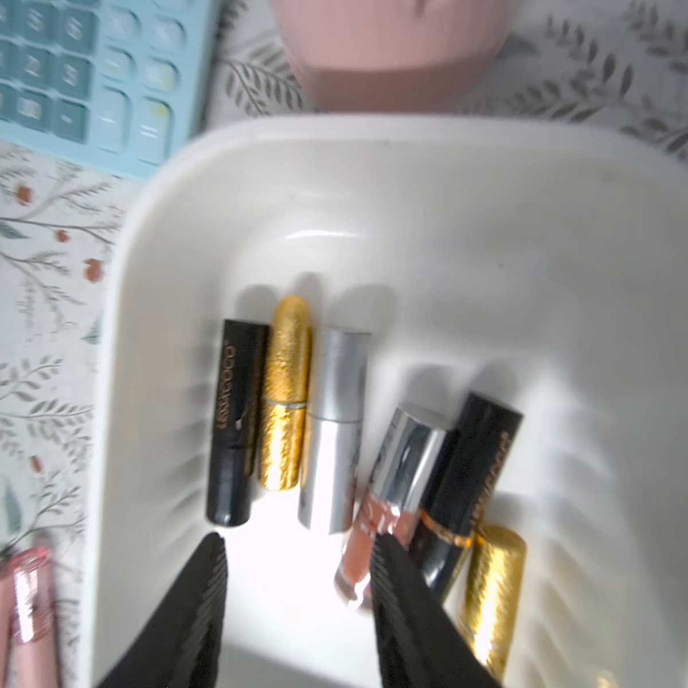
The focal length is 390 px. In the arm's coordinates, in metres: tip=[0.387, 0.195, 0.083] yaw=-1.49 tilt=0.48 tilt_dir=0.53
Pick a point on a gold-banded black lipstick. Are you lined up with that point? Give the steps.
Gold-banded black lipstick: pixel (468, 477)
Spot straight below the gripper: (337, 474)
Offset right in the image ≈ 0.046 m
Offset up in the image ≈ 0.004 m
Image right, in the arm's axes = (cos(yaw), sin(yaw)) = (cos(-1.49), sin(-1.49)) = (0.081, -0.997)
Image up, in the arm's axes = (-sin(yaw), cos(yaw)) = (0.997, 0.081)
Move = offset right · image right + offset up · image up = 0.046 · (0.081, -0.997) + 0.004 · (0.997, 0.081) = (0.008, -0.046) m
New position = tip + move = (0.387, 0.195) + (0.008, -0.046) = (0.395, 0.149) m
Length of the move = √(0.008² + (-0.046)²) = 0.047 m
Lined up (within 0.02 m)? 0.047 ≥ 0.02, so no
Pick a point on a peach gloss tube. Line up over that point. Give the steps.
Peach gloss tube: pixel (391, 494)
Spot straight below the gripper: (337, 474)
Offset right in the image ≈ 0.020 m
Offset up in the image ≈ -0.005 m
Image right, in the arm's axes = (cos(yaw), sin(yaw)) = (cos(-1.49), sin(-1.49)) = (0.081, -0.997)
Image up, in the arm's axes = (-sin(yaw), cos(yaw)) = (0.997, 0.081)
Move = offset right · image right + offset up · image up = 0.020 · (0.081, -0.997) + (-0.005) · (0.997, 0.081) = (-0.003, -0.020) m
New position = tip + move = (0.387, 0.195) + (-0.003, -0.020) = (0.384, 0.175) m
Length of the move = √((-0.003)² + (-0.020)²) = 0.02022 m
Lined up before the move (within 0.02 m)? 0.02022 ≥ 0.02, so no
